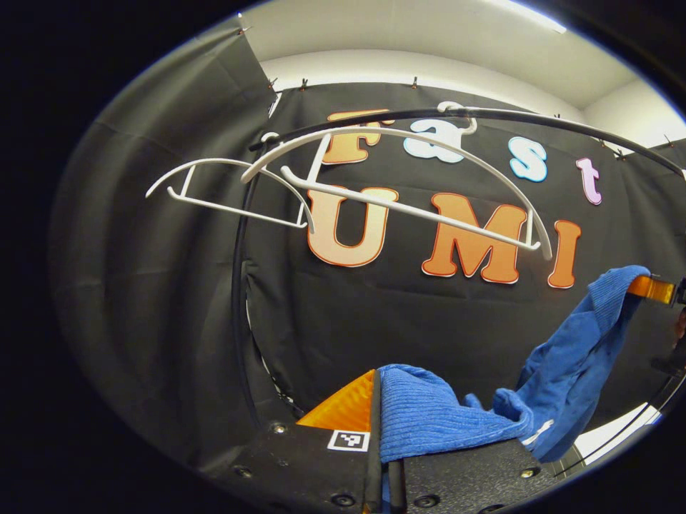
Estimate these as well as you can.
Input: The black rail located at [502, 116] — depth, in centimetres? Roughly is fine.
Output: 18 cm, roughly.
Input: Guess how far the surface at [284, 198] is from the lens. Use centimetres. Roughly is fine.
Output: The depth is 85 cm.
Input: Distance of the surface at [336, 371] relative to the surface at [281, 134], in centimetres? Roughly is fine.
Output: About 88 cm apart.
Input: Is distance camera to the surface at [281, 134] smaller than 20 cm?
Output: No
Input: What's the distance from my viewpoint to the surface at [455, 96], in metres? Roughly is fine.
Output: The depth is 0.67 m.
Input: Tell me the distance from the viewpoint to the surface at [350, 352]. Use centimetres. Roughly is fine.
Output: It's 77 cm away.
